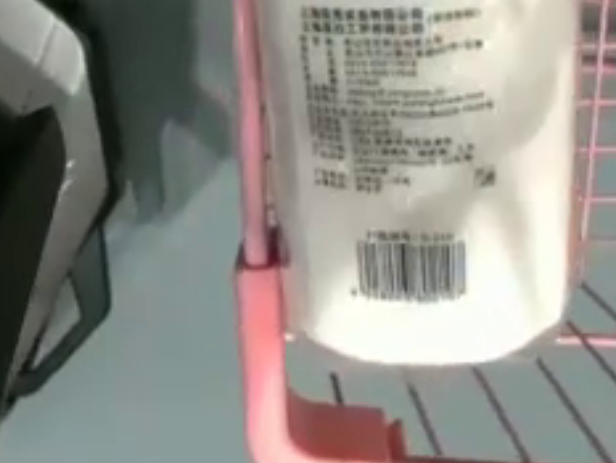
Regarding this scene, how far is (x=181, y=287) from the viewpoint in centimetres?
97.8

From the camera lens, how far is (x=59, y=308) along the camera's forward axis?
33.87 inches

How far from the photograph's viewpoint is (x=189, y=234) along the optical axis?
94.7cm

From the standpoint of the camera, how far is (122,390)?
3.446ft

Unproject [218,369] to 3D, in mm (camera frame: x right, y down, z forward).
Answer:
(-105, 159, 1034)

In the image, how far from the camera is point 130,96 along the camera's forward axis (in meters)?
0.88

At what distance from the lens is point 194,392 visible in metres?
1.05

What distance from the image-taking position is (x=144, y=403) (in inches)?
41.67

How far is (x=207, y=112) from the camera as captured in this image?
877 millimetres

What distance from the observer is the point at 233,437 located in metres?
1.09

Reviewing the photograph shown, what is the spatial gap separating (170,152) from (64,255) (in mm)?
172

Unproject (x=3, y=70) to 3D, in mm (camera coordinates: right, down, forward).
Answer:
(-244, -130, 695)

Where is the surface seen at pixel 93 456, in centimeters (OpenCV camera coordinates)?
(-26.5, 27.5, 110.3)
